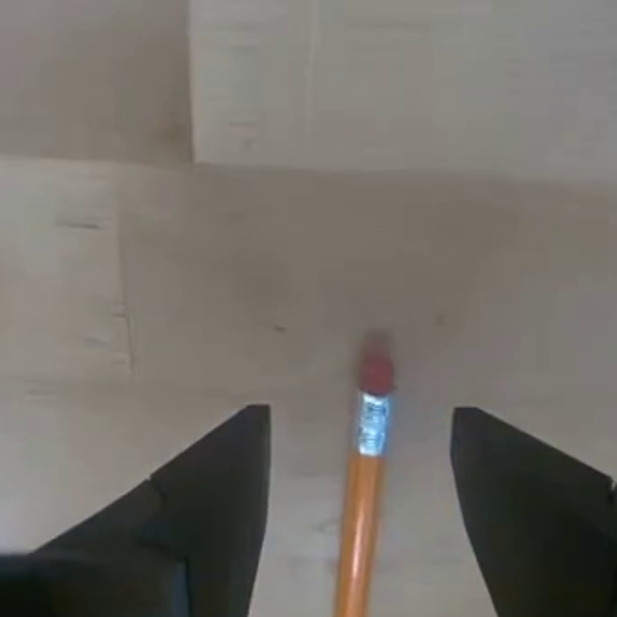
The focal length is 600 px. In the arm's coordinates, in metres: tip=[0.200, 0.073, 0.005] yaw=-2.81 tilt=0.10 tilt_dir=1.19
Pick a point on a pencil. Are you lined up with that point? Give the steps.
Pencil: at (361, 519)
Spot straight below the gripper: (371, 405)
Offset right in the image ≈ -0.001 m
Offset up in the image ≈ -0.026 m
Image right, in the arm's axes = (cos(yaw), sin(yaw)) = (cos(-2.81), sin(-2.81)) = (-0.946, -0.326)
Image up, in the arm's axes = (-sin(yaw), cos(yaw)) = (0.326, -0.946)
Move = offset right * image right + offset up * image up = -0.001 * (-0.946, -0.326) + (-0.026) * (0.326, -0.946) = (-0.008, 0.025) m
Goal = tip + move = (0.200, 0.073) + (-0.008, 0.025) = (0.192, 0.098) m
Length of the move = sqrt((-0.008)^2 + 0.025^2) = 0.026 m
Lined up (within 0.02 m)? 0.026 >= 0.02, so no
